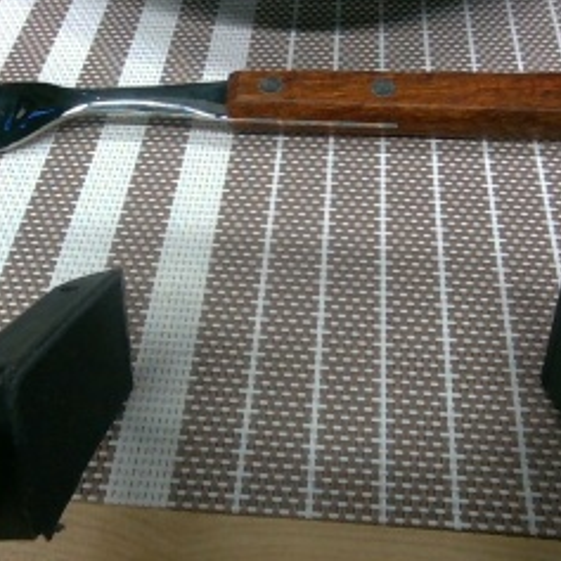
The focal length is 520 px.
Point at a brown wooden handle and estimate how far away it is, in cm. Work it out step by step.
Pixel: (431, 105)
Endpoints: (432, 135), (433, 73)
Apparent size = √((433 − 432)² + (135 − 73)²) = 62 px
Physical size ≈ 1.4 cm
Distance = focal length × physical size / apparent size = 520 × 1.4 / 62 = 11.7 cm
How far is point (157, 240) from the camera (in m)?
0.116
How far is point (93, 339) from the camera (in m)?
0.076
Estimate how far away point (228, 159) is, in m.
0.127
